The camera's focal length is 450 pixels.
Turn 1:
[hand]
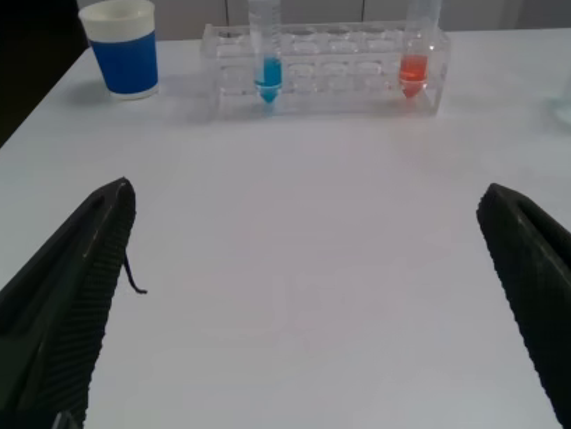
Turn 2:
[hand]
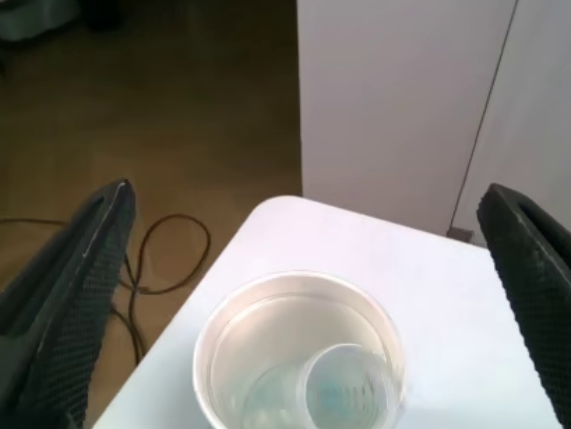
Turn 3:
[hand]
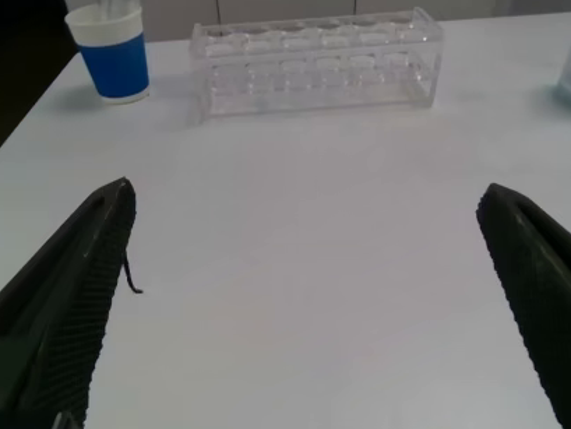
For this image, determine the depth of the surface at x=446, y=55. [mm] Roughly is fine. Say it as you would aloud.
Five hundred fifty-seven millimetres

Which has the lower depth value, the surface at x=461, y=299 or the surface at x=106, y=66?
The surface at x=461, y=299

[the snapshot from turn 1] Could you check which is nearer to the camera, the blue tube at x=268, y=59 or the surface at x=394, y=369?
The surface at x=394, y=369

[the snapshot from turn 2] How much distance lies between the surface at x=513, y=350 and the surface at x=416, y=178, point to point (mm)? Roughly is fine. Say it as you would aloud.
Eight hundred eighty-six millimetres

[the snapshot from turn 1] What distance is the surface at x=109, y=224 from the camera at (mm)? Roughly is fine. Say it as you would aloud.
Ninety-nine millimetres

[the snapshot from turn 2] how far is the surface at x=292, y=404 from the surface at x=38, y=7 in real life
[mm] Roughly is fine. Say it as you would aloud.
Three thousand one hundred fifteen millimetres

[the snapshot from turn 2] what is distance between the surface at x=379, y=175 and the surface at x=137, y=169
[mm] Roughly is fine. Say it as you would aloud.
Nine hundred fifty-two millimetres

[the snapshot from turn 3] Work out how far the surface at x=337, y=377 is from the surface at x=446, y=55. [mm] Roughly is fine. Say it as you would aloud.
Four hundred fifty-three millimetres

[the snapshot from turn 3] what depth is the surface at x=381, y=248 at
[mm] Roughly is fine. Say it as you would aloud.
Three hundred fifteen millimetres

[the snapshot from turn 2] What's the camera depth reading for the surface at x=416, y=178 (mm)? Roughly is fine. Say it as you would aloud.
One thousand one hundred eight millimetres

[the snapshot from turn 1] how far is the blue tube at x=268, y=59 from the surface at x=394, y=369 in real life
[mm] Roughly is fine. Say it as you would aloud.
Three hundred five millimetres

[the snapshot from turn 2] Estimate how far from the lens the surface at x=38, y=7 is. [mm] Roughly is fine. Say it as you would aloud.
Two thousand five hundred eighty-two millimetres

